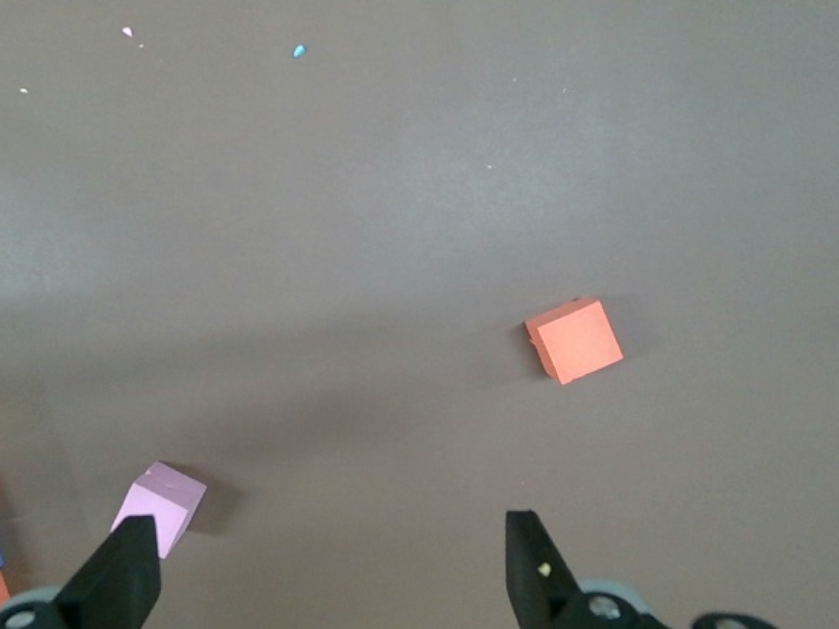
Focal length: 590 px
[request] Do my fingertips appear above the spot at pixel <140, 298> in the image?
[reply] no
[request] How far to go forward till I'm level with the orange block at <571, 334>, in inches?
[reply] approx. 14.8 in
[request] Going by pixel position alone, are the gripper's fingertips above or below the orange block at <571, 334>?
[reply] below
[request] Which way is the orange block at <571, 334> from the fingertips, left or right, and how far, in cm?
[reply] right: 19.7 cm
